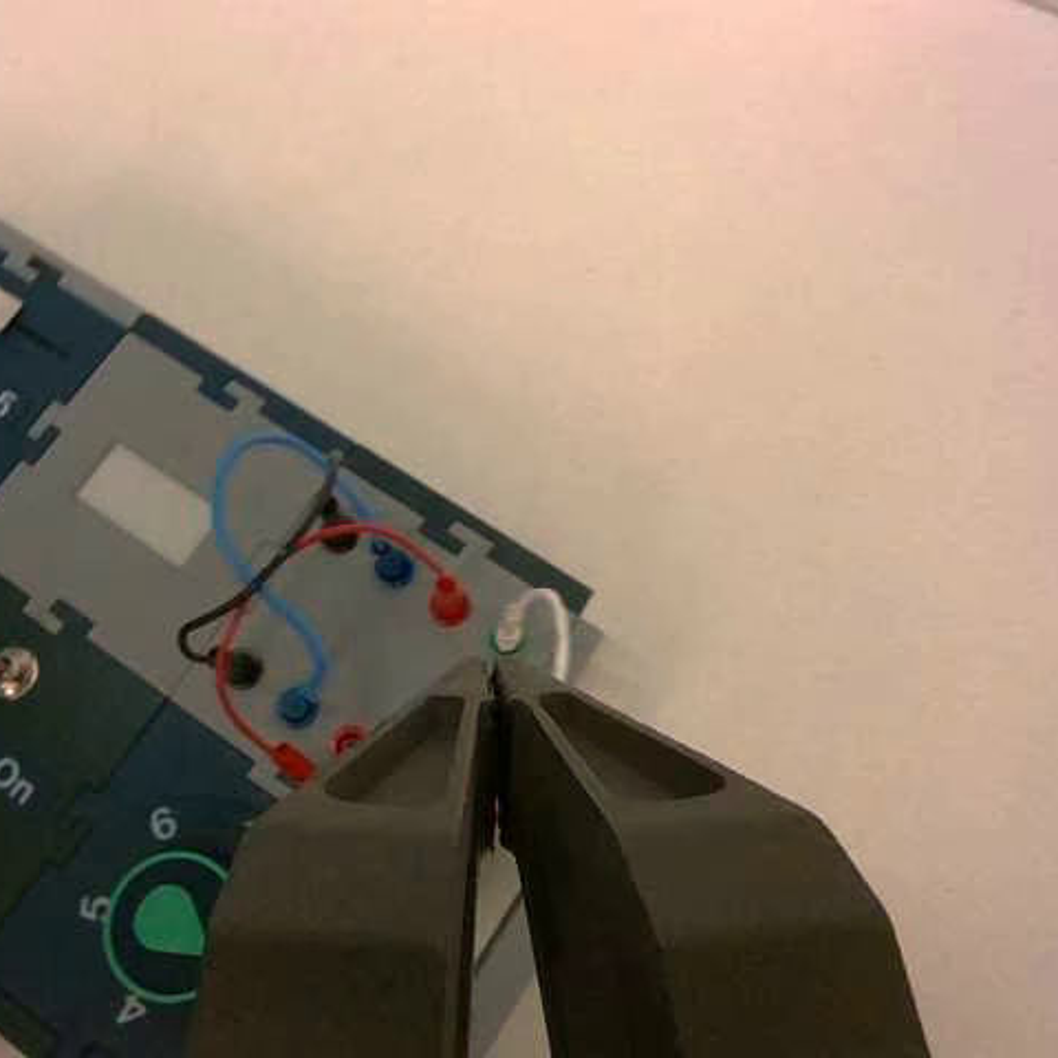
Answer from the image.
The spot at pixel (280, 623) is 0.086 meters above the table.
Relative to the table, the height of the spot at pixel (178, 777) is 0.086 meters.
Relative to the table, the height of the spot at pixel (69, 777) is 0.086 meters.
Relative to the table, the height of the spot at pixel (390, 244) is 0.000 meters.
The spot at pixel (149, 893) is 0.106 meters above the table.
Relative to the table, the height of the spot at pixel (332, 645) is 0.086 meters.
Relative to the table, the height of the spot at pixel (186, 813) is 0.086 meters.
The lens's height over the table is 0.394 meters.
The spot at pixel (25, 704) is 0.086 meters above the table.
